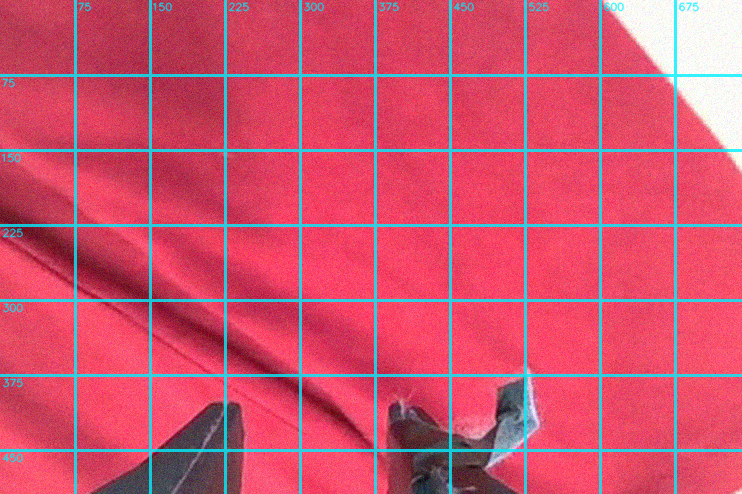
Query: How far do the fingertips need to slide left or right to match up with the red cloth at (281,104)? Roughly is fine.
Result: Left 0.01m.
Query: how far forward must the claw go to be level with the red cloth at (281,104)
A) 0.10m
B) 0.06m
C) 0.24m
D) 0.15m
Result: A
